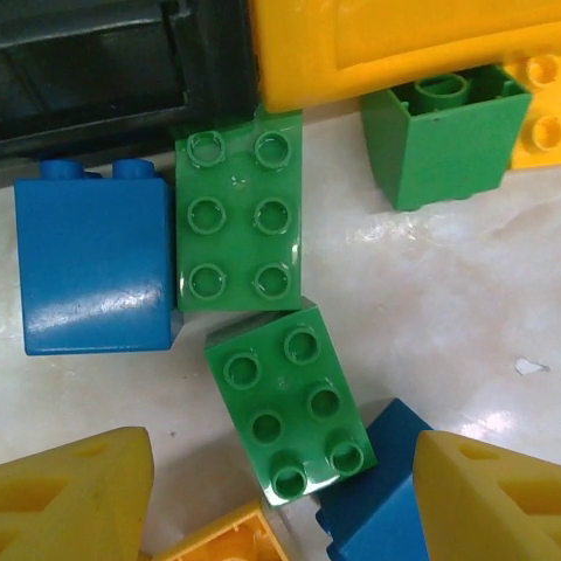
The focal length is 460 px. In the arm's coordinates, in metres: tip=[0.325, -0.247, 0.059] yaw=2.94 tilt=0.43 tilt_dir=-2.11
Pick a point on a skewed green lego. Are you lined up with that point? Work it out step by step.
Skewed green lego: at (288, 403)
Where the gripper would land: (268, 412)
Offset right in the picture ≈ 0.005 m
Offset up in the picture ≈ 0.002 m
Picture right, in the arm's axes = (cos(yaw), sin(yaw)) = (cos(2.94), sin(2.94)) = (-0.980, 0.200)
Picture up, in the arm's axes = (-sin(yaw), cos(yaw)) = (-0.200, -0.980)
Move = offset right × picture right + offset up × picture up = 0.005 × (-0.980, 0.200) + 0.002 × (-0.200, -0.980) = (-0.005, -0.001) m
Target = tip + move = (0.325, -0.247) + (-0.005, -0.001) = (0.320, -0.248) m
Length of the move = √((-0.005)² + (-0.001)²) = 0.005 m
Lined up (within 0.02 m)? 0.005 < 0.02, so yes
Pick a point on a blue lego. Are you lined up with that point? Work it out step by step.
Blue lego: at (375, 504)
Where the gripper would land: (268, 412)
Offset right in the picture ≈ 0.026 m
Offset up in the picture ≈ -0.022 m
Picture right, in the arm's axes = (cos(yaw), sin(yaw)) = (cos(2.94), sin(2.94)) = (-0.980, 0.200)
Picture up, in the arm's axes = (-sin(yaw), cos(yaw)) = (-0.200, -0.980)
Move = offset right × picture right + offset up × picture up = 0.026 × (-0.980, 0.200) + (-0.022) × (-0.200, -0.980) = (-0.021, 0.027) m
Target = tip + move = (0.325, -0.247) + (-0.021, 0.027) = (0.304, -0.220) m
Length of the move = √((-0.021)² + 0.027²) = 0.034 m
Lined up (within 0.02 m)? 0.034 ≥ 0.02, so no
